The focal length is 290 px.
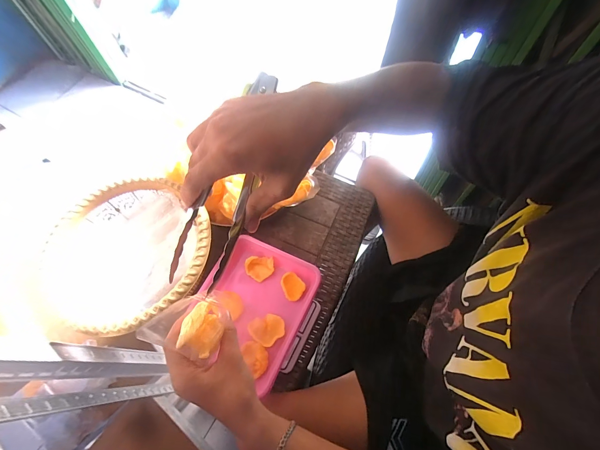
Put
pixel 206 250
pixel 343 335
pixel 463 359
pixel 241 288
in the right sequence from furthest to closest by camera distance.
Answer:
pixel 343 335, pixel 241 288, pixel 206 250, pixel 463 359

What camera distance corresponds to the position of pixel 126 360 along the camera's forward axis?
0.604 m

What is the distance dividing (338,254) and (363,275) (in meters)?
0.138

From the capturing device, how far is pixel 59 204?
4.536 feet

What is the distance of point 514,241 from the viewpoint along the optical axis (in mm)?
295

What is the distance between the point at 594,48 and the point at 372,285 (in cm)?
55.9

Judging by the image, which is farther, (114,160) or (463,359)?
(114,160)

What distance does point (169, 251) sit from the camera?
1.785ft

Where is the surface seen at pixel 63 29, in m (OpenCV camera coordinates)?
(-1.188, -0.978, 1.456)

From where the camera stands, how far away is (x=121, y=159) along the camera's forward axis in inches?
60.83

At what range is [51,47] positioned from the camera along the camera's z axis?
169.9 centimetres

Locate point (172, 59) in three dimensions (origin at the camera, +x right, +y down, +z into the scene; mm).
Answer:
(-819, -1058, 1861)

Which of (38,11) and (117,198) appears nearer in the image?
(117,198)

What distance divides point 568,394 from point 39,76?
2.382 m

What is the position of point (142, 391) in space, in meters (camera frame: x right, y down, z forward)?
(-0.326, 0.344, 0.601)

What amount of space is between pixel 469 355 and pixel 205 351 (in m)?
0.294

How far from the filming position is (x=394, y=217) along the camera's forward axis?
2.038ft

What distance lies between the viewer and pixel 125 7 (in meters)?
1.657

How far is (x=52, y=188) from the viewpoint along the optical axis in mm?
1366

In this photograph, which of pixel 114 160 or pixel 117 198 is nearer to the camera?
pixel 117 198

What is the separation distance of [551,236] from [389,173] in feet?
1.294

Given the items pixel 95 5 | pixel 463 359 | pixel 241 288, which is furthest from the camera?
pixel 95 5

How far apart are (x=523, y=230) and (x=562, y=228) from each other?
4.4 centimetres
